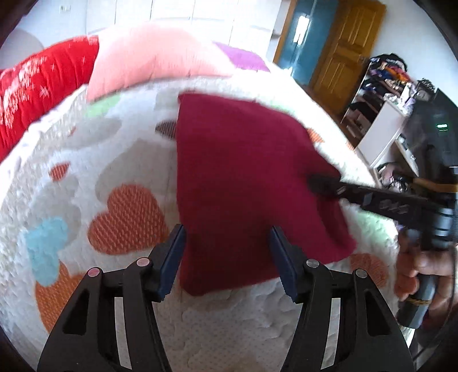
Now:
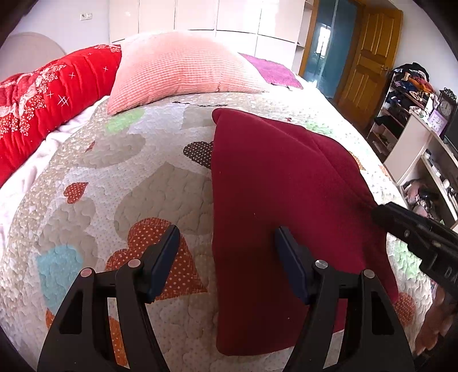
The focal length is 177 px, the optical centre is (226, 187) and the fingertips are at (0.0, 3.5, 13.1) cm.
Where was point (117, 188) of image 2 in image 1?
[97, 163]
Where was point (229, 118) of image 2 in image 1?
[195, 99]
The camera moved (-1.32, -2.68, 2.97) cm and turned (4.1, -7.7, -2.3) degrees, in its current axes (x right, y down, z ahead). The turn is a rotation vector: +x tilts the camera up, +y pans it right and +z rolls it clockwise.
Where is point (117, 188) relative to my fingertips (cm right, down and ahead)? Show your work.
In image 1: (97, 163)
Lens distortion: too large to triangulate
Depth by eye ≈ 19.6 cm
Right of the camera ≈ -14.0 cm
Down from the camera ≈ 0.1 cm
From the fingertips = (right, down, depth) − fingertips = (-14.0, 0.1, 19.6) − (0.0, 3.5, 13.1) = (-14.0, -3.4, 6.5) cm
Between the fingers? no
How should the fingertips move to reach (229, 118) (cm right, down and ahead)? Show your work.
In image 1: (195, 99)
Lens distortion: too large to triangulate
Depth by eye ≈ 20.5 cm
Right of the camera ≈ 0.4 cm
Down from the camera ≈ -8.5 cm
From the fingertips = (right, down, depth) − fingertips = (0.4, -8.5, 20.5) − (0.0, 3.5, 13.1) = (0.4, -12.0, 7.4) cm
Between the fingers? no
